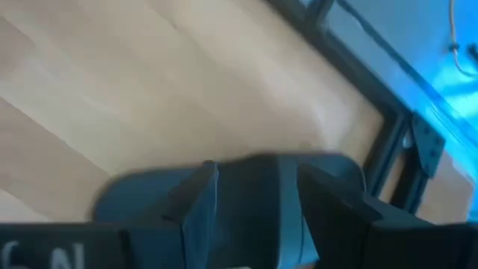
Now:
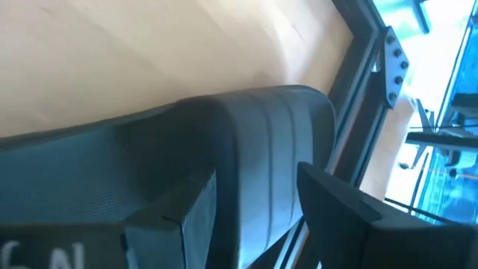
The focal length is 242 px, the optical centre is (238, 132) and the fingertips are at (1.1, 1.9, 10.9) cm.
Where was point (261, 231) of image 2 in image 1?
[295, 250]
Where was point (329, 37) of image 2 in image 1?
[361, 120]
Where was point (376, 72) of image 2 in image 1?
[408, 148]
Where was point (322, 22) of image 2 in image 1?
[353, 110]
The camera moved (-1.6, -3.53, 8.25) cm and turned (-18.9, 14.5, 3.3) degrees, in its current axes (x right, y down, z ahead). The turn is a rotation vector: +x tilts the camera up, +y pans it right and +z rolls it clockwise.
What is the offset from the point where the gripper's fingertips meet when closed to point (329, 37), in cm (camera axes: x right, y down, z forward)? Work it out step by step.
Match in image 1: (361, 120)
Lens distortion: small
With the camera's turn undone = (361, 120) rotated by (18.9, -14.5, -3.3) degrees = (294, 35)
Disparity in x = 294 - 329 = -35 px
Pixels from centre = 294 - 238 = 56 px
Depth = (focal length · move right - pixels from centre · move ahead) / disparity = (242 · (-1.6) - 56 · 8.25) / (-35) = (-387.2 - 462) / (-35) = -849.2 / (-35) = 24.3 cm
Right of the camera ≈ 9.3 cm
Down from the camera ≈ -9.6 cm
From the fingertips = (right, down, depth) - fingertips = (9.3, -9.6, 24.3) - (1.1, 1.9, 10.9) = (8.2, -11.5, 13.4) cm
Is that point where the fingertips would close? no
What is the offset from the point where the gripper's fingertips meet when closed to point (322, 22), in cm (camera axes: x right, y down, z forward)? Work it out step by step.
Match in image 1: (353, 110)
Lens distortion: small
With the camera's turn undone = (353, 110) rotated by (18.9, -14.5, -3.3) degrees = (287, 24)
Disparity in x = 287 - 322 = -35 px
Pixels from centre = 287 - 238 = 49 px
Depth = (focal length · move right - pixels from centre · move ahead) / disparity = (242 · (-1.6) - 49 · 8.25) / (-35) = (-387.2 - 404.25) / (-35) = -791.45 / (-35) = 22.6 cm
Right of the camera = (x - centre x) · depth / focal length = (322 - 238) · 22.6 / 242 = 7.8 cm
Down from the camera = (y - centre y) · depth / focal length = (22 - 132) · 22.6 / 242 = -10.3 cm
From the fingertips = (right, down, depth) - fingertips = (7.8, -10.3, 22.6) - (1.1, 1.9, 10.9) = (6.7, -12.2, 11.7) cm
Is that point where the fingertips would close? no
